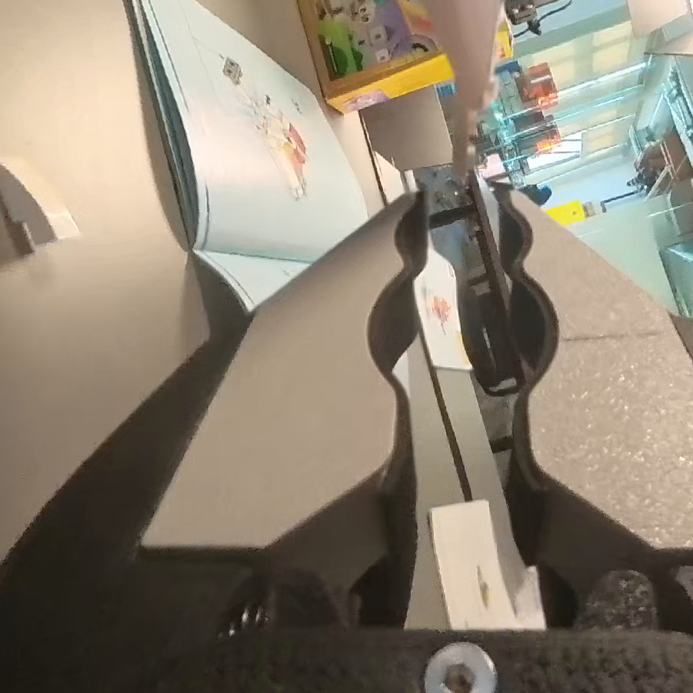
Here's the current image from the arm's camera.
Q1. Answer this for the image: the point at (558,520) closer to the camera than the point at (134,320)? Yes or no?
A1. Yes

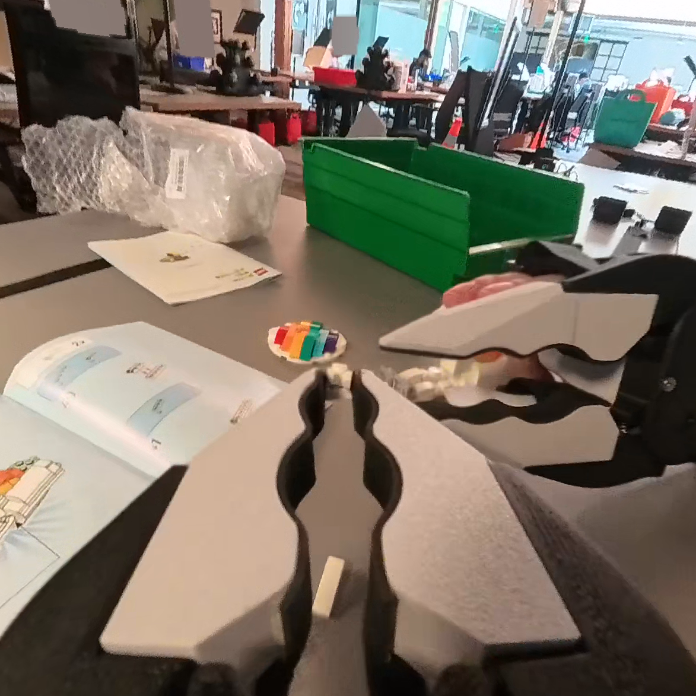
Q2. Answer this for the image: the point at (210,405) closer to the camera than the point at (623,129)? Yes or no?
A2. Yes

